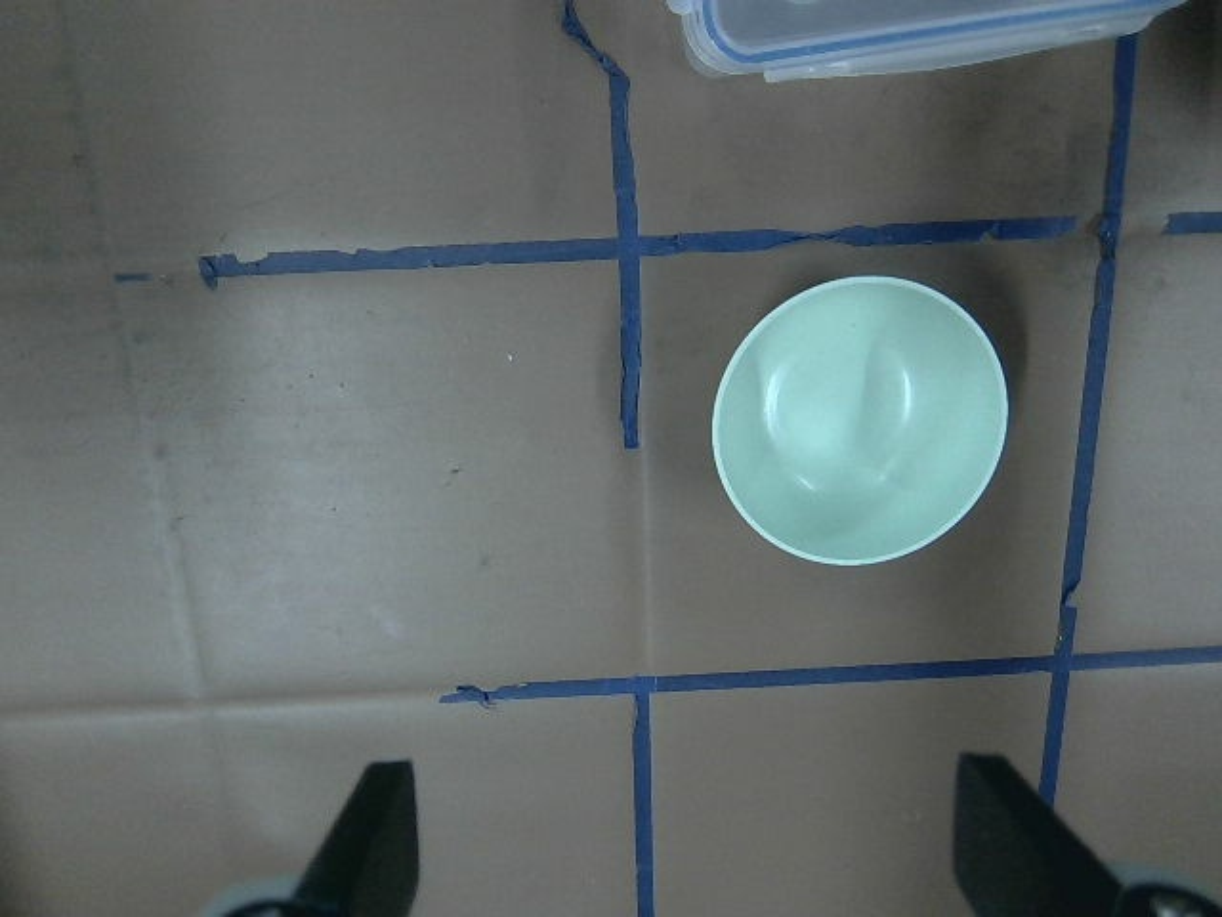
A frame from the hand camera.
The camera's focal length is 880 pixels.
What depth does the camera see the bowl at?
a: 4.4 inches b: 11.2 inches c: 17.8 inches d: 7.0 inches

c

Give your best guess for how wide the bowl is.
a: 5.3 inches b: 2.9 inches

a

